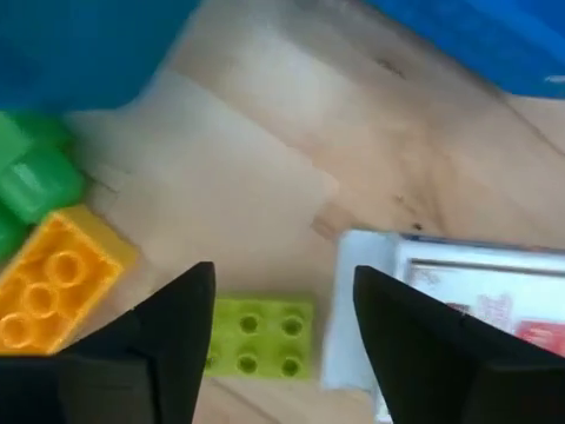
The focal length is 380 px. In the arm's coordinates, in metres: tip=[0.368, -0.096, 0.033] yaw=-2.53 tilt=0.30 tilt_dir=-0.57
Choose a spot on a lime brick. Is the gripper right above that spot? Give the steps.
Lime brick: pixel (259, 336)
Where the gripper would land: (287, 252)
Gap right in the picture ≈ -0.010 m
Gap up in the picture ≈ -0.032 m
Picture right, in the arm's axes = (cos(yaw), sin(yaw)) = (cos(-2.53), sin(-2.53)) = (-0.819, -0.574)
Picture up, in the arm's axes = (-sin(yaw), cos(yaw)) = (0.574, -0.819)
Move = gap right × picture right + gap up × picture up = -0.010 × (-0.819, -0.574) + (-0.032) × (0.574, -0.819) = (-0.010, 0.032) m
Target = tip + move = (0.368, -0.096) + (-0.010, 0.032) = (0.358, -0.064) m
Length of the move = √((-0.010)² + 0.032²) = 0.034 m
Lined up (within 0.02 m)? 0.034 ≥ 0.02, so no
